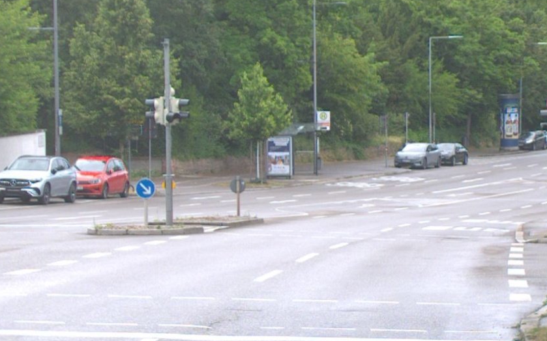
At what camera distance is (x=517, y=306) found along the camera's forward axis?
1014 inches

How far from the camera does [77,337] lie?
65.2 ft

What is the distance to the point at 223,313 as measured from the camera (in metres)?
23.3

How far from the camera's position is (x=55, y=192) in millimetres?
75679

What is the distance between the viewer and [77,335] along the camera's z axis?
789 inches

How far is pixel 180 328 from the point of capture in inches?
837

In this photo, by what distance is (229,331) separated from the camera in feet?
69.8

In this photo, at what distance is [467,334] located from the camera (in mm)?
21627

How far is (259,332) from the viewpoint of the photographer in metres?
21.3
